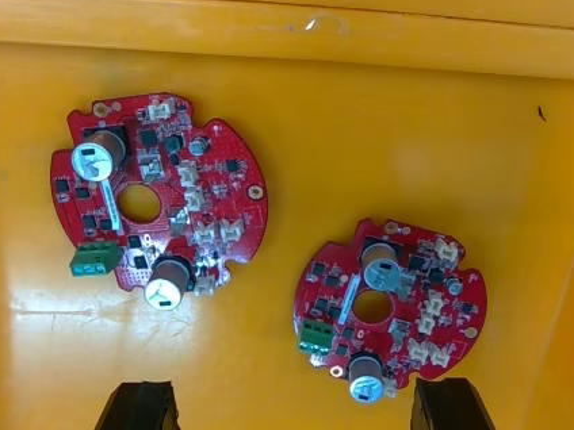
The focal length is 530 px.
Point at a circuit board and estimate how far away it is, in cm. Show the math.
Position in the image: (210, 196)
Opposite edges: (52, 193), (266, 193)
Span in the image = 266 - 52 = 214 px
Physical span ≈ 9.0 cm
Depth = focal length · physical span / span in the image = 530 · 9.0 / 214 = 22.3 cm
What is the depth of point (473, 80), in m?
0.228
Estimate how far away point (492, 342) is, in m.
0.282
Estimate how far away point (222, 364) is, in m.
0.270
